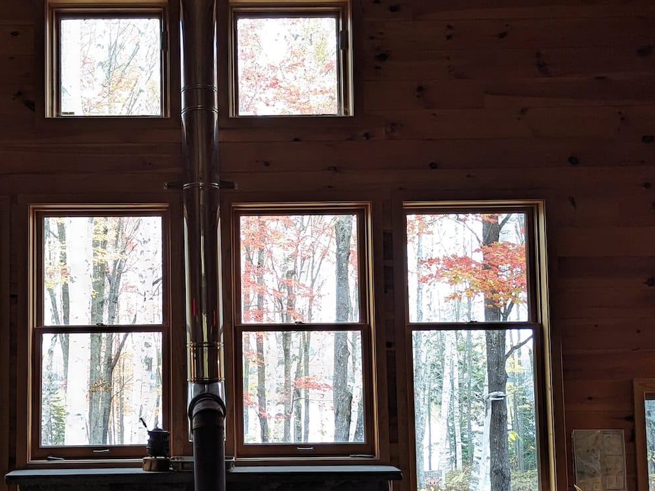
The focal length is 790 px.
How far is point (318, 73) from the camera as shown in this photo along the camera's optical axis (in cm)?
464

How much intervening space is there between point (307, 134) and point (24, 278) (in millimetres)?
1746

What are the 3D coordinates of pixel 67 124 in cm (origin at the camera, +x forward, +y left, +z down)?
(428, 144, -67)

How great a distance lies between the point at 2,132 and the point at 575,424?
3.51m

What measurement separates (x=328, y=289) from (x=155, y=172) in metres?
1.16

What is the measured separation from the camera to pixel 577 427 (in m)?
4.45

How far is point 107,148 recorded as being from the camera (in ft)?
14.1

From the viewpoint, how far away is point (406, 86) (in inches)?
182

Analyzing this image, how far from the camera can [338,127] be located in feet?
14.8

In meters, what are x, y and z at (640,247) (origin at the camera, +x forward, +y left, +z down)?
(4.66, -1.69, 0.03)

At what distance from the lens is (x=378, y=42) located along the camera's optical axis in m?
4.64

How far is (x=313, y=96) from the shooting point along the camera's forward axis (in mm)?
4604

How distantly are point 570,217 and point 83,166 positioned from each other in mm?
2696

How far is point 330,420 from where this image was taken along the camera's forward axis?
14.0 ft

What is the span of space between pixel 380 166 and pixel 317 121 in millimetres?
429

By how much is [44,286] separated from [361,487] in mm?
2018

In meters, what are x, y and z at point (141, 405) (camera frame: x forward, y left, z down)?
(4.14, 1.00, 0.86)

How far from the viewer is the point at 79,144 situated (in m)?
4.28
